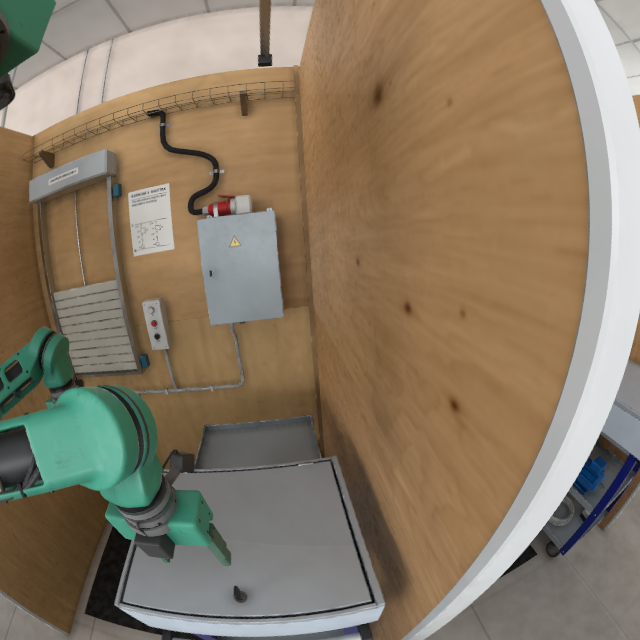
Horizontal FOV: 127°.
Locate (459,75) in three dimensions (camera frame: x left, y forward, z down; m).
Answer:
(-0.113, 0.155, -0.199)

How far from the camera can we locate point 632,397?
58.0cm

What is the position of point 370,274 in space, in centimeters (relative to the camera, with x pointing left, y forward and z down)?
(-8.4, 46.9, -7.5)

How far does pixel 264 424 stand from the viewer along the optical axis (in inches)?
40.45

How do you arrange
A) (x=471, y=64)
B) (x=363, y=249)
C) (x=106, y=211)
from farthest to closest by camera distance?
1. (x=106, y=211)
2. (x=363, y=249)
3. (x=471, y=64)

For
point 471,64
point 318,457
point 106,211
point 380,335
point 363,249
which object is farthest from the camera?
point 106,211

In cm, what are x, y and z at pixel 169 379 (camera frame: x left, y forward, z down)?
(75.6, 129.2, 29.9)

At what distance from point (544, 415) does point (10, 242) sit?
5.840 feet

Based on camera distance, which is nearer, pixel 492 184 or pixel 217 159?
pixel 492 184

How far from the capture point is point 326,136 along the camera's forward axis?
0.64 meters

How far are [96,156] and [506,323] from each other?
145.7 centimetres

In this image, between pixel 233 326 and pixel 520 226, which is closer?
pixel 520 226

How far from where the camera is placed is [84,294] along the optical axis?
3.477 feet

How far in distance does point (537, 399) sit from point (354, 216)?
0.45 meters

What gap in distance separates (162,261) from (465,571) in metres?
1.37

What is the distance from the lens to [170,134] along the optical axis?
3.166 feet

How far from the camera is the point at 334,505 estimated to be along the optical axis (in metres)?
0.51

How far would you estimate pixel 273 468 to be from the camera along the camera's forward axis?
2.064 ft

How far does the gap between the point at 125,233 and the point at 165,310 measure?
41.0 cm

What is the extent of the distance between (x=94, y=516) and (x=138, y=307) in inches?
52.31

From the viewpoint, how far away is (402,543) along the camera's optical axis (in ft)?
1.27

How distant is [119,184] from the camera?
0.97m
